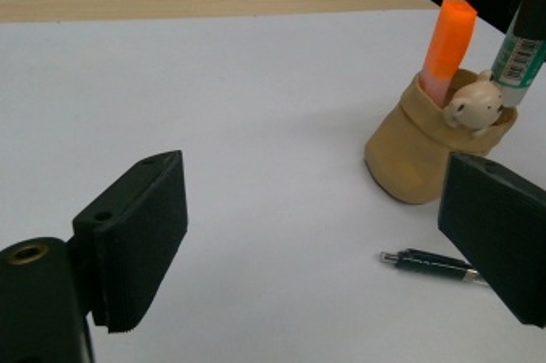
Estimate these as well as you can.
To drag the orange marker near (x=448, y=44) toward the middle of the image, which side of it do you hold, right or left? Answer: left
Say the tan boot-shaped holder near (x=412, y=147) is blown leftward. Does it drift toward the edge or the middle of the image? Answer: the middle
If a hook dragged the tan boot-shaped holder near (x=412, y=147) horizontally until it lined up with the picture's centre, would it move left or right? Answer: left
